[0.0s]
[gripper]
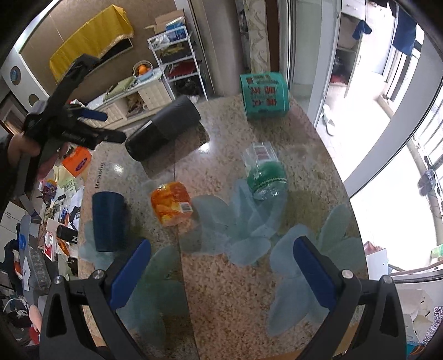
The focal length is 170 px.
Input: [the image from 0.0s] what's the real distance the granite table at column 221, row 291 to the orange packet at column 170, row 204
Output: Approximately 16.1 centimetres
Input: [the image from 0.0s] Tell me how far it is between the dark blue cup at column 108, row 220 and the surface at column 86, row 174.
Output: Approximately 70.4 centimetres
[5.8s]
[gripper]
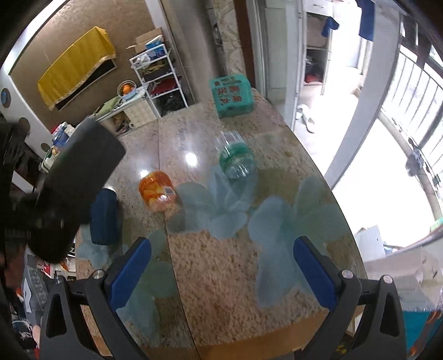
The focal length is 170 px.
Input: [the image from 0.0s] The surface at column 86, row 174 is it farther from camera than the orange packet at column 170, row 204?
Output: Yes
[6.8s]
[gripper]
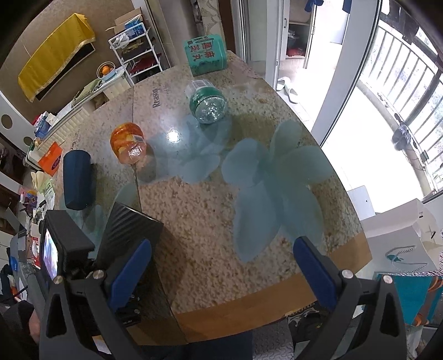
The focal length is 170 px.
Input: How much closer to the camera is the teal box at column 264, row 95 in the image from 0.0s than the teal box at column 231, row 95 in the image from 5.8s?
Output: 6.1 centimetres
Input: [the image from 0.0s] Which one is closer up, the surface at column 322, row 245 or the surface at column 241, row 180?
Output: The surface at column 322, row 245
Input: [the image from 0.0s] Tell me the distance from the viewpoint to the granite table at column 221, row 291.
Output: Approximately 23.6 centimetres
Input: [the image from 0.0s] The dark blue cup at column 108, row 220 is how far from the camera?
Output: Approximately 26.3 centimetres
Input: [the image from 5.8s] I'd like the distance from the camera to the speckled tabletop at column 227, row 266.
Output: Approximately 25.7 centimetres
